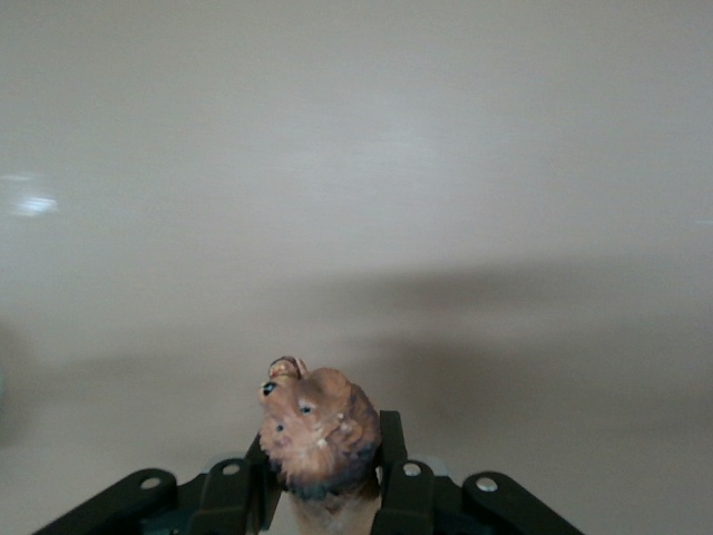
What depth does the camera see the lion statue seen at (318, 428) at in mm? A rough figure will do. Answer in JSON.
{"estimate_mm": 122}
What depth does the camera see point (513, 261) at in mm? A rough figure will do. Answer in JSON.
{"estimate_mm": 286}
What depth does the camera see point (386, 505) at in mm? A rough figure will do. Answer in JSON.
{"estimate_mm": 97}
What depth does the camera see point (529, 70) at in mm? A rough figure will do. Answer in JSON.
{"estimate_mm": 270}
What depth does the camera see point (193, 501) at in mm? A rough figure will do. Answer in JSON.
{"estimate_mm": 109}
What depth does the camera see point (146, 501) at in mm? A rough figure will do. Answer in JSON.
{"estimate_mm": 102}
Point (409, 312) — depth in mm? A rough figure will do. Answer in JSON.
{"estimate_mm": 298}
